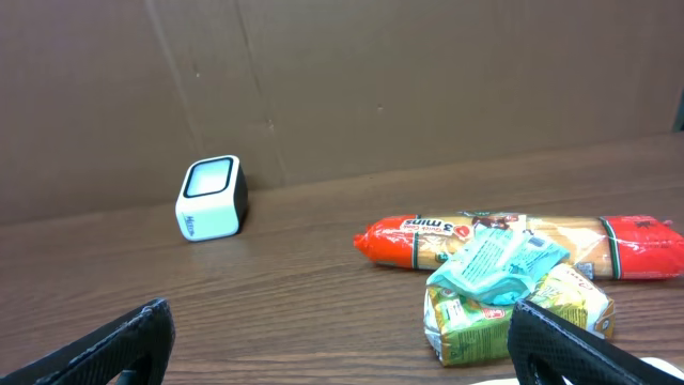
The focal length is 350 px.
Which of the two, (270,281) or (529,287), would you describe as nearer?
(529,287)

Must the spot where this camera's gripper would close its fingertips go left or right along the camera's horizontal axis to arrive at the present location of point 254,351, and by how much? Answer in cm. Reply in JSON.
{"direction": "left", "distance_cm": 7.8}

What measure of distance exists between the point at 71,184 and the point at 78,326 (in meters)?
0.420

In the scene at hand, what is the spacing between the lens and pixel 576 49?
1.731ft

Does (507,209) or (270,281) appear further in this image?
(507,209)

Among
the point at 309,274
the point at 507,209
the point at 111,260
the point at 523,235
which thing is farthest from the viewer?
the point at 111,260

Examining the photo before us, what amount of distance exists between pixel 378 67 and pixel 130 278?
0.482 meters

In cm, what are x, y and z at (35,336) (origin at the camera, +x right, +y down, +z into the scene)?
(-35.0, 16.8, 39.7)

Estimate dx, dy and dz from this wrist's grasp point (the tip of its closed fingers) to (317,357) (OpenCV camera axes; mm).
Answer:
(-18, 112, 209)

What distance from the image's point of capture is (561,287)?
0.880 feet

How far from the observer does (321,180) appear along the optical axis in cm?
65.6

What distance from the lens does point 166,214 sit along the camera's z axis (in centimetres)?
64.6

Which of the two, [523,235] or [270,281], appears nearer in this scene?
[523,235]

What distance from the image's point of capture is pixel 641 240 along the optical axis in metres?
0.299

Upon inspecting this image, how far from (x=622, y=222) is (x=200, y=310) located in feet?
1.435

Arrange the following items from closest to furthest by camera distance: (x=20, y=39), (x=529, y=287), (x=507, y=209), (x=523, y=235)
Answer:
(x=529, y=287), (x=523, y=235), (x=507, y=209), (x=20, y=39)

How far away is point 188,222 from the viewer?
51.7cm

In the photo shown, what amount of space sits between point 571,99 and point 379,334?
0.505m

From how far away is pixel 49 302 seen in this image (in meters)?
0.454

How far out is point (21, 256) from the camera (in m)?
0.593

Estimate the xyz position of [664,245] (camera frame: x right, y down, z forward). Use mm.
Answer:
(275, 46, 291)

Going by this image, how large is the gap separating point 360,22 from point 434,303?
0.437m

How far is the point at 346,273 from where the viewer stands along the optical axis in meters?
0.400

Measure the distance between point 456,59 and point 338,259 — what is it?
0.369m

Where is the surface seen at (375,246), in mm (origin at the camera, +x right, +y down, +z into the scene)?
(40, 61, 380)

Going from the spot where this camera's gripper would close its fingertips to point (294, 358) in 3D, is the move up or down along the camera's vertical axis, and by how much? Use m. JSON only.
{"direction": "down", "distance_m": 0.114}

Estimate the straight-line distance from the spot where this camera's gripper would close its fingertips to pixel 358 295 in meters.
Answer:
0.280
